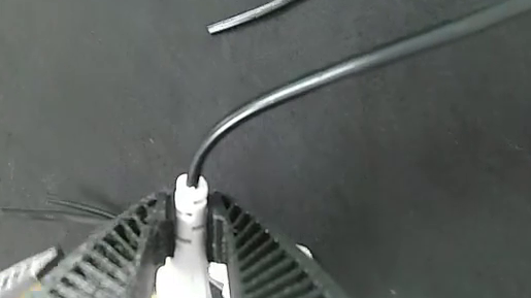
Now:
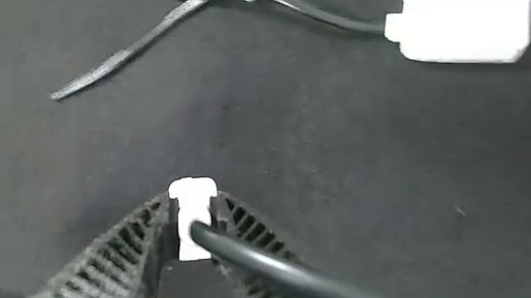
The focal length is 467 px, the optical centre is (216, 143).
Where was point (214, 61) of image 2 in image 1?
[401, 8]
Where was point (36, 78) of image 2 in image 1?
[194, 9]
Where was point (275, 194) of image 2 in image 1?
[457, 161]
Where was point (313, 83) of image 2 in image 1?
[522, 43]
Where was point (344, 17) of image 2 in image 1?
out of view
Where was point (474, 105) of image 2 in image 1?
out of view
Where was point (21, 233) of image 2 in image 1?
[165, 162]
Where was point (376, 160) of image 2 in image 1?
out of view
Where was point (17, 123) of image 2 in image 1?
[170, 53]
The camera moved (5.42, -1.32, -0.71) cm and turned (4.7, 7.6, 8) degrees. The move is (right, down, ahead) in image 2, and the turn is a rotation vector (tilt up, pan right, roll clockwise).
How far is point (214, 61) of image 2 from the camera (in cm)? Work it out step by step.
Same point in image 1: (401, 8)
Lens distortion: small
With the camera's turn undone = (401, 8) rotated by (-4.7, -7.6, -8) degrees = (313, 34)
Parallax in x = 313 - 214 = 99 px
Pixels from centre = 313 - 216 = 97 px
Depth = (focal length · move right - pixels from centre · move ahead) / parallax = (467 · 5.42 - 97 · (-0.71)) / 99 = (2531.14 - (-68.87)) / 99 = 2600.01 / 99 = 26.3 cm
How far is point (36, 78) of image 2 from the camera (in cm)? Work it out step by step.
Same point in image 1: (194, 9)
Lens distortion: small
With the camera's turn undone = (194, 9) rotated by (-4.7, -7.6, -8) degrees = (116, 56)
Parallax in x = 116 - 36 = 80 px
Pixels from centre = 116 - 216 = -100 px
Depth = (focal length · move right - pixels from centre · move ahead) / parallax = (467 · 5.42 - (-100) · (-0.71)) / 80 = (2531.14 - 71) / 80 = 2460.14 / 80 = 30.8 cm
